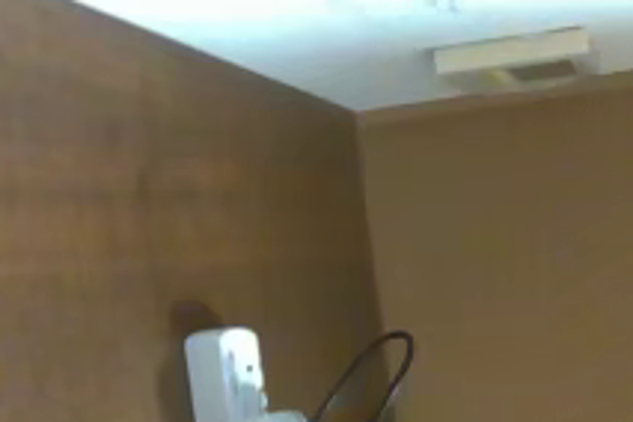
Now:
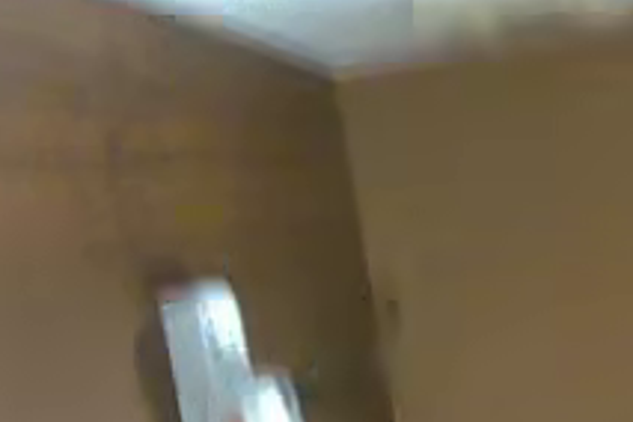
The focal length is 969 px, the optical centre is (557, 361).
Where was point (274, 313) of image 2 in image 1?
[291, 351]
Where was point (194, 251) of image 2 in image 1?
[217, 289]
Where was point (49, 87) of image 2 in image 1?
[89, 128]
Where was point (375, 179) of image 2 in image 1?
[391, 221]
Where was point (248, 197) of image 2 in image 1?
[269, 236]
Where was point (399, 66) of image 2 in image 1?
[418, 113]
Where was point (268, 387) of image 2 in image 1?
out of view
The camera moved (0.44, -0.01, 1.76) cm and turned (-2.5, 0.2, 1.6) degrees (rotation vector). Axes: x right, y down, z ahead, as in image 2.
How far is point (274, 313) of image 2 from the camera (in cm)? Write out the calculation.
In image 1: (291, 351)
Lens distortion: small
Corrected for the turn = (291, 351) rotated by (2.5, -0.2, -1.6) degrees = (286, 316)
Parallax in x = 286 - 274 = 12 px
Pixels from centre = 286 - 557 = -271 px
Depth = (focal length * move right - pixels from centre * move ahead) / parallax = (969 * 0.44 - (-271) * 1.76) / 12 = (426.36 - (-476.96)) / 12 = 903.32 / 12 = 75.3 cm
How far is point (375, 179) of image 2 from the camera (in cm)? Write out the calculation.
In image 1: (391, 221)
Lens distortion: small
Corrected for the turn = (391, 221) rotated by (2.5, -0.2, -1.6) degrees = (382, 182)
Parallax in x = 382 - 375 = 7 px, too small to triangulate
Depth: about 97.4 cm
